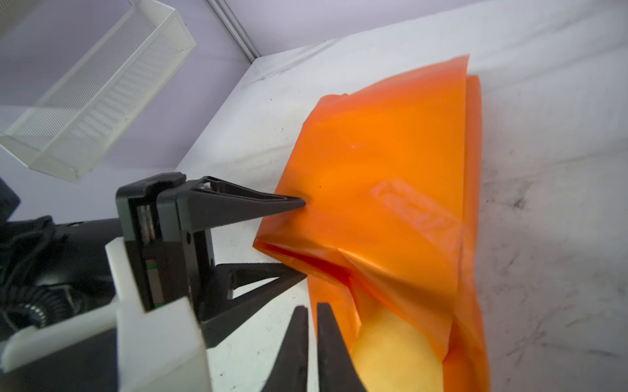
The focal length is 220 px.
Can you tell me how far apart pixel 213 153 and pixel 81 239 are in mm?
374

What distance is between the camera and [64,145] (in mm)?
333

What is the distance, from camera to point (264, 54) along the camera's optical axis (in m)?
0.632

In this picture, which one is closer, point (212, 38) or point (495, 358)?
point (495, 358)

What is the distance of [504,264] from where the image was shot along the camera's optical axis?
15.5 cm

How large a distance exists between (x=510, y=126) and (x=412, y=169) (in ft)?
0.446

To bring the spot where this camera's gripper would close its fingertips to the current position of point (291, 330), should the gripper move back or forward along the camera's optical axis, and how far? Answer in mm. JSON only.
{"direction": "back", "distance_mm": 17}

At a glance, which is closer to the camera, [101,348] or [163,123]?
[101,348]

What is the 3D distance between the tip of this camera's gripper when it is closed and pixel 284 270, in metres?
0.081

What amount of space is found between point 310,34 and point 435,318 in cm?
54.3

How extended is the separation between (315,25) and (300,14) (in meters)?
0.039

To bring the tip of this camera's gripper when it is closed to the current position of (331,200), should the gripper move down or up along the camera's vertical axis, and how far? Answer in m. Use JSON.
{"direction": "up", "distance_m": 0.044}

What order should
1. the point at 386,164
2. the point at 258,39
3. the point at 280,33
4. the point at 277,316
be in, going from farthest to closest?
the point at 258,39 → the point at 280,33 → the point at 277,316 → the point at 386,164

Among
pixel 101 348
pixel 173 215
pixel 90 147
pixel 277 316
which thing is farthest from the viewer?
pixel 90 147

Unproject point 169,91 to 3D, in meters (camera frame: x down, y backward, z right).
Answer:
(-0.225, -0.537, -0.343)

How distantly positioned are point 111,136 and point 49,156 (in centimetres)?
8.8

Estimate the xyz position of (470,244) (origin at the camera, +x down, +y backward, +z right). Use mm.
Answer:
(24, -107, 78)

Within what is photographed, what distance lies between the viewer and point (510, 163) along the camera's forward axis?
0.597 feet

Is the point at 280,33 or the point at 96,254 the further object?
the point at 280,33

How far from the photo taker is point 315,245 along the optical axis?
14.1 cm

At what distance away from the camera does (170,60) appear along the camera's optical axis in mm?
418

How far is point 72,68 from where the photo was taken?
0.400m

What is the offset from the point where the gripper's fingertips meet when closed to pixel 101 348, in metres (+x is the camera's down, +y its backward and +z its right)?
(-0.011, 0.035, -0.058)

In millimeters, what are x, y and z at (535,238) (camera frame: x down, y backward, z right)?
(31, -153, 157)

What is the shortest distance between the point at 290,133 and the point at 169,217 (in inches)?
10.58

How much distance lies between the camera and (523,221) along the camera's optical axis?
160 mm

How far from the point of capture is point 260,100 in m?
0.482
